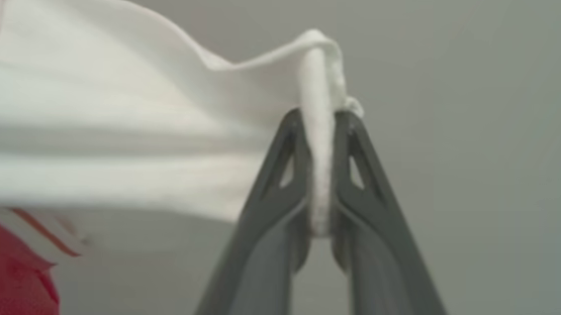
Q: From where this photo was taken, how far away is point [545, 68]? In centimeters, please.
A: 34.2 cm, roughly.
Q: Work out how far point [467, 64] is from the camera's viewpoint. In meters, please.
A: Maybe 0.348 m.
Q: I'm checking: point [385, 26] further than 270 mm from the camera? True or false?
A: true
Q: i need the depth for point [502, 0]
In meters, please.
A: About 0.317 m.
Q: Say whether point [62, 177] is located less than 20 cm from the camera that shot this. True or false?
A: true
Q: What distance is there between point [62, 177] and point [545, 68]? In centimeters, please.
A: Roughly 33.0 cm in a straight line.
